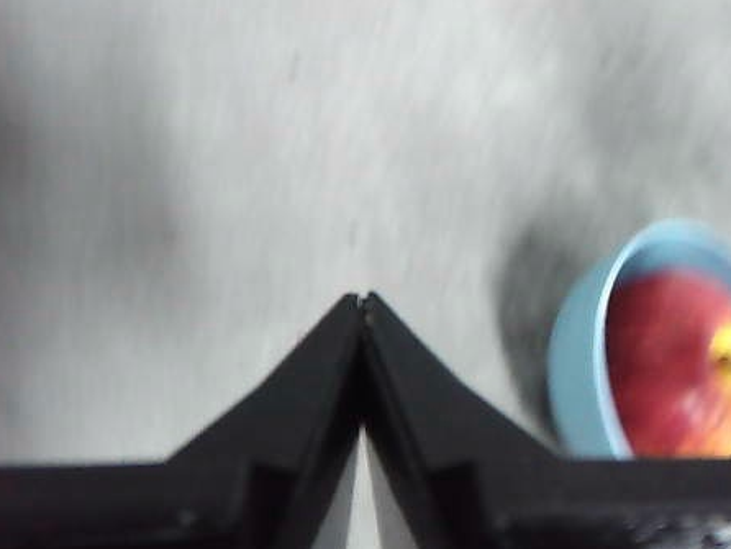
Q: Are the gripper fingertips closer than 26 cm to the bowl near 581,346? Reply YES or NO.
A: YES.
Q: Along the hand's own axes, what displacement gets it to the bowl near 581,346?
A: Right by 8.3 cm, then down by 8.9 cm, then forward by 12.3 cm.
